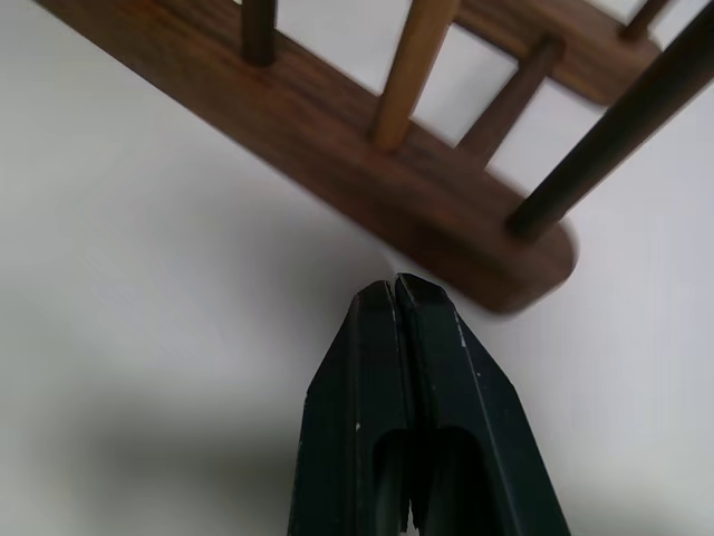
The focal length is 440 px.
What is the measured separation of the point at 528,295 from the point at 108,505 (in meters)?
0.10

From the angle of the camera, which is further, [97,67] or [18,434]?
[97,67]

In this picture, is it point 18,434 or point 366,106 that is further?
point 366,106

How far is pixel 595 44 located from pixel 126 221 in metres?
0.18

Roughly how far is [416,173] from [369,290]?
42 mm

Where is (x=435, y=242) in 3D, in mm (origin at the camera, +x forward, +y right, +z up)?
(111, 21, 6)

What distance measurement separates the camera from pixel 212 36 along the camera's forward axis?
12.5 centimetres

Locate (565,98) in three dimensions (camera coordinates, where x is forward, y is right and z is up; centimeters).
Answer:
(18.0, 8.8, 6.9)

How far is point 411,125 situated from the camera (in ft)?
0.39

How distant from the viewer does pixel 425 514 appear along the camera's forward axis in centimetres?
6.5

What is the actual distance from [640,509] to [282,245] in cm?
10.4

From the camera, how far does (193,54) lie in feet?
0.40

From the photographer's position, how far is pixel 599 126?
78mm

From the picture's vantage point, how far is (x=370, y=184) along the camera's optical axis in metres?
0.11

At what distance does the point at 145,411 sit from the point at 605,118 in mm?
105

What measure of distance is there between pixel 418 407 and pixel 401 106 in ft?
0.24

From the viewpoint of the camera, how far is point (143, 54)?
0.421 feet

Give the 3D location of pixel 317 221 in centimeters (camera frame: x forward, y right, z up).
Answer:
(11.6, -0.9, 1.2)

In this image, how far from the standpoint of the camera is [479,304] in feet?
0.37

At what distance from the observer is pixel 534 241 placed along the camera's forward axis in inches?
4.31
